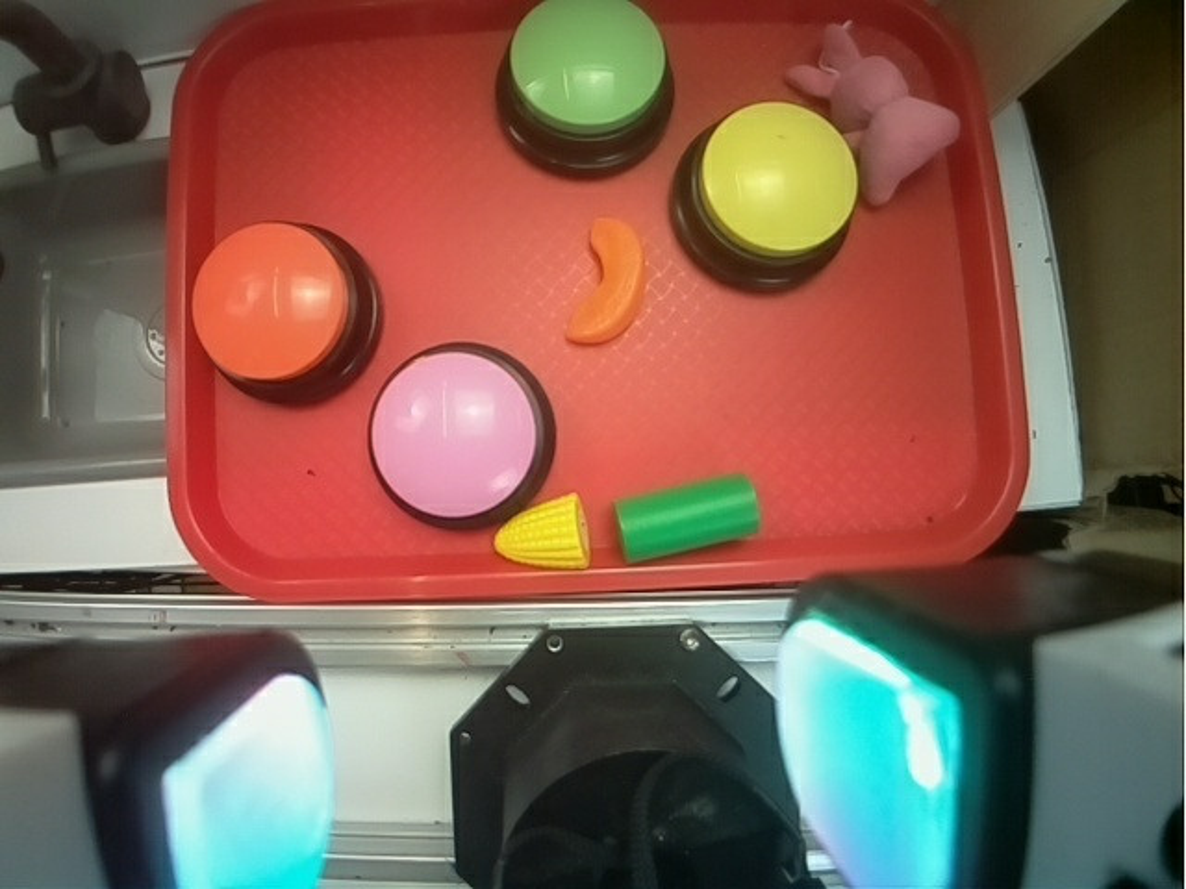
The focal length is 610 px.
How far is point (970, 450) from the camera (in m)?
0.298
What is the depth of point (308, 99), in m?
0.299
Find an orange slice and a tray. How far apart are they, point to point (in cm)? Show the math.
Orange slice: pixel (608, 280), depth ≈ 29.0 cm
Tray: pixel (927, 462), depth ≈ 29.7 cm
Offset across the image ≈ 18.1 cm
Depth offset = 29.7 - 29.0 = 0.7 cm
Straight-line distance = √(offset across the image² + depth offset²) = √(18.1² + 0.7²) = 18.1 cm
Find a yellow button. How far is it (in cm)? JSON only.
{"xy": [777, 178], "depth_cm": 26.4}
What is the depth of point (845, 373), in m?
0.297
